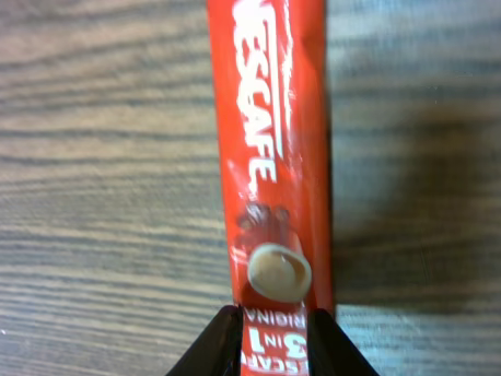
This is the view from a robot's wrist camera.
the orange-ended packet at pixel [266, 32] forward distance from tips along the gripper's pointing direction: 1.5 cm
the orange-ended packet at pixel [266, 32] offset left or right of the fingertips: left 0.2 cm
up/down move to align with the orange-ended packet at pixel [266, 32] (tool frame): up 7.1 cm
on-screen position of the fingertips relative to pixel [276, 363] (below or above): above
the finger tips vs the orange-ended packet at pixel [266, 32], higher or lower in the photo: lower
